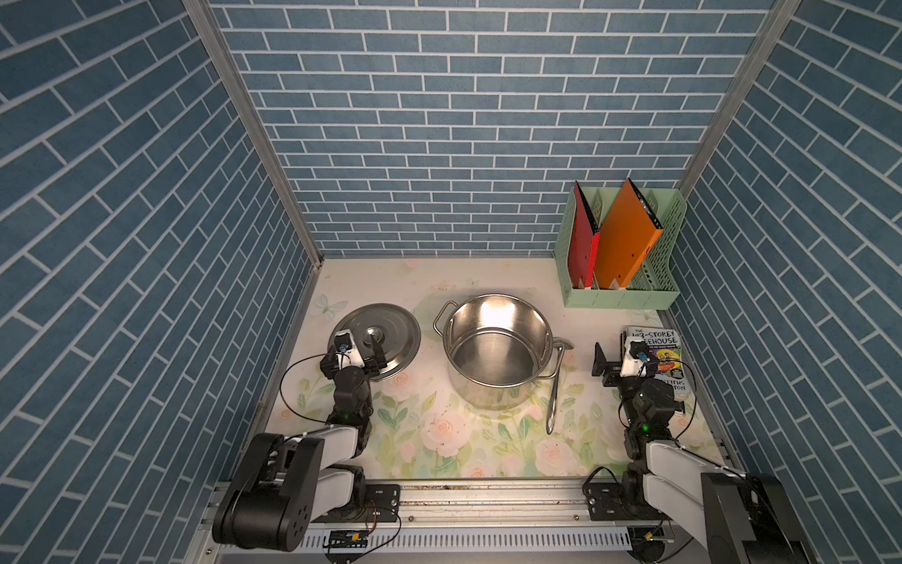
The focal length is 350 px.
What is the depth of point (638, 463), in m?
0.667
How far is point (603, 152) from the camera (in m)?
0.970
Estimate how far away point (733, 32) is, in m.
0.761
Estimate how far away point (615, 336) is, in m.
1.037
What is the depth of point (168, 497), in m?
0.646
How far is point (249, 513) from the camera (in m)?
0.411
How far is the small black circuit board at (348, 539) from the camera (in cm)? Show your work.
Actual size ~ 8.0 cm
Opposite edges: (329, 539), (367, 539)
Size in the image = 367 - 329 = 38 px
Depth = focal length * actual size / size in the image = 350 * 8.0 / 38 = 73.7 cm
